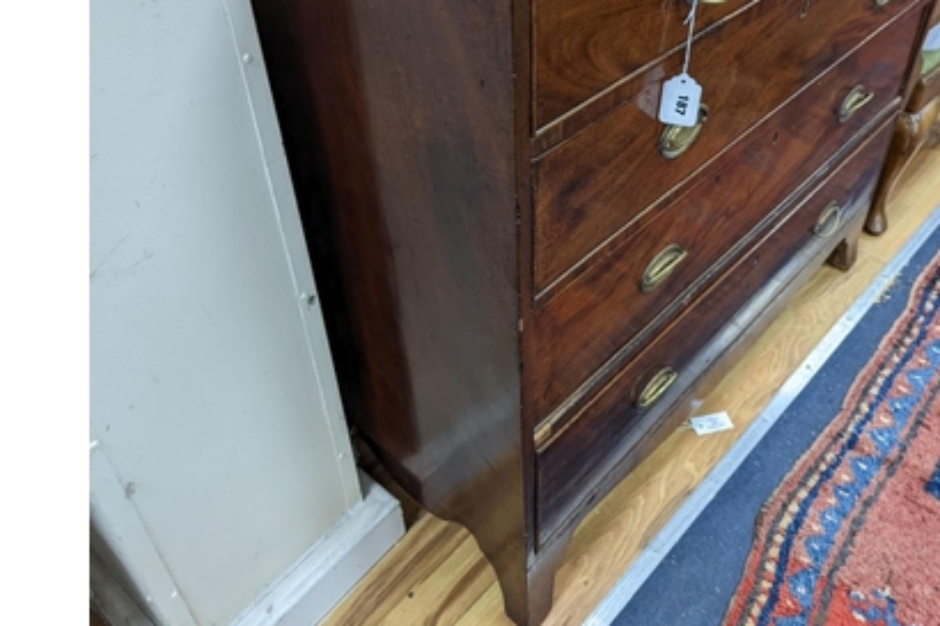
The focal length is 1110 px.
(1) camera to the wooden drawer seen at <698, 340> distance pls
Solution: roughly 1.64 m
(2) The surface at <514, 361> vs the furniture leg seen at <897, 163>, which is nearer the lens?
Solution: the surface at <514, 361>
(3) Quick one: depth of the surface at <537, 216>?
Solution: roughly 1.13 m
